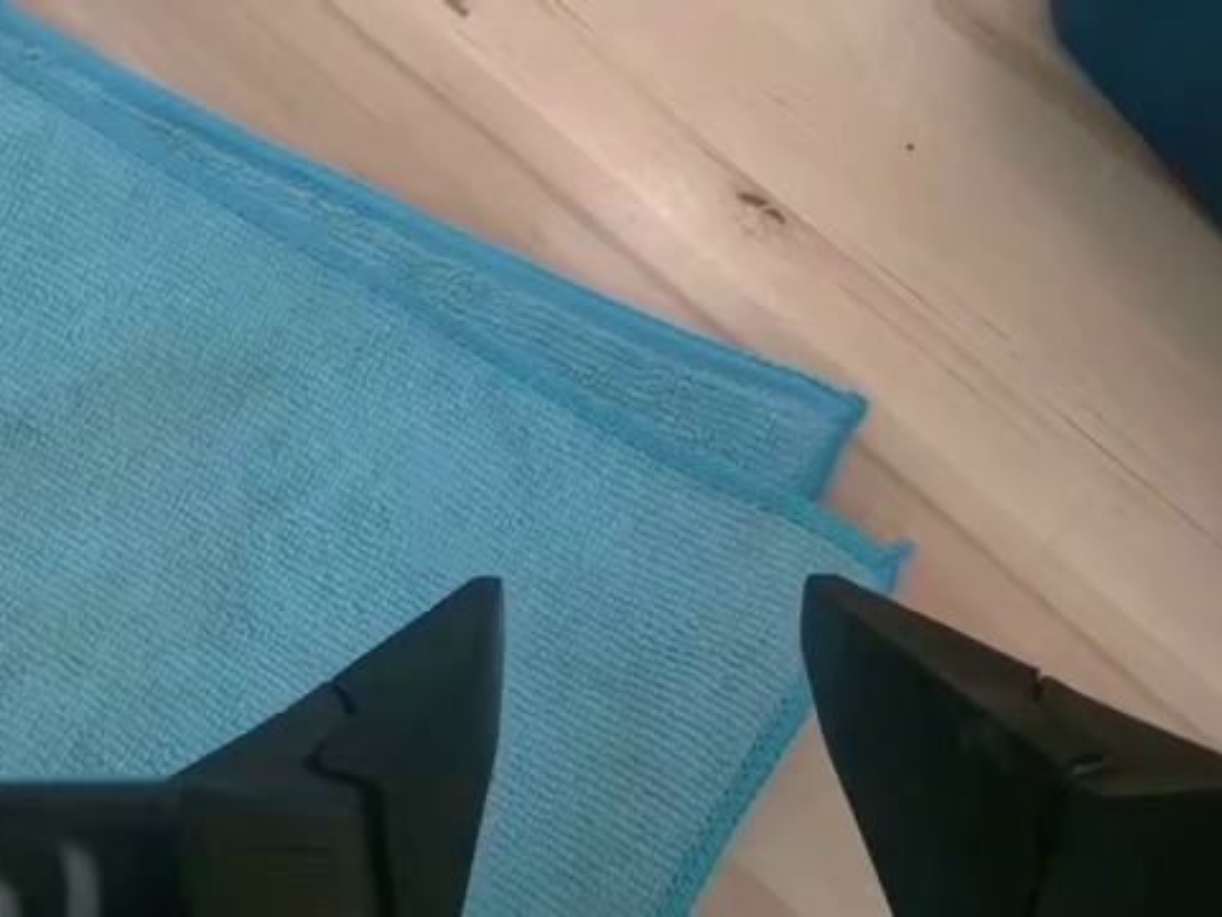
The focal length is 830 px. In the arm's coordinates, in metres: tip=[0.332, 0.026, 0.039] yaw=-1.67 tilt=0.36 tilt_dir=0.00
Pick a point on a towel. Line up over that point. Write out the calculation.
Towel: at (780, 472)
Where the gripper would land: (639, 556)
Gap right in the image: about 0.027 m
Gap up in the image: about 0.017 m
Image right, in the arm's axes = (cos(yaw), sin(yaw)) = (cos(-1.67), sin(-1.67)) = (-0.099, -0.995)
Image up, in the arm's axes = (-sin(yaw), cos(yaw)) = (0.995, -0.099)
Move = gap right * image right + gap up * image up = 0.027 * (-0.099, -0.995) + 0.017 * (0.995, -0.099) = (0.014, -0.029) m
Target = tip + move = (0.332, 0.026) + (0.014, -0.029) = (0.346, -0.003) m
Distance to move = sqrt(0.014^2 + (-0.029)^2) = 0.032 m
Lined up before moving (within 0.02 m)? 0.032 >= 0.02, so no
